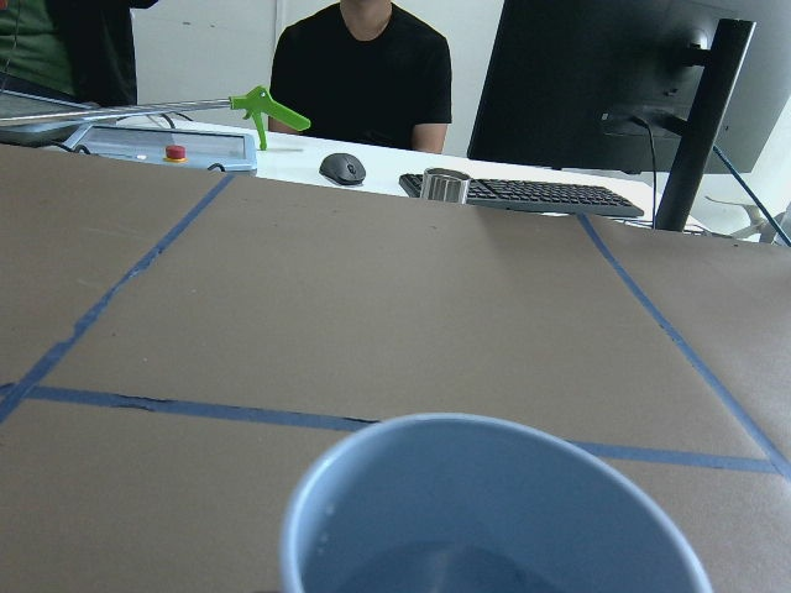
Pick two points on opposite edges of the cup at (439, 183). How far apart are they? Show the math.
Physical span ≈ 5.6 cm
Edge pixels: (422, 181), (467, 188)
Span in pixels = √((467 − 422)² + (188 − 181)²) = 46 px
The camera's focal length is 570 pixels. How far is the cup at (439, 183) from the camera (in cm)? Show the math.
Depth = focal length × physical span / span in pixels = 570 × 5.6 / 46 = 69.4 cm
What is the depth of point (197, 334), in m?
0.348
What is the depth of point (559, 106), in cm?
70.2
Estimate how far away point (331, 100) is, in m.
1.449
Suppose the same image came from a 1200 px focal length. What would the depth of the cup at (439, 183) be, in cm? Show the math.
Depth = focal length × physical span / span in pixels = 1200 × 5.6 / 46 = 146.1 cm
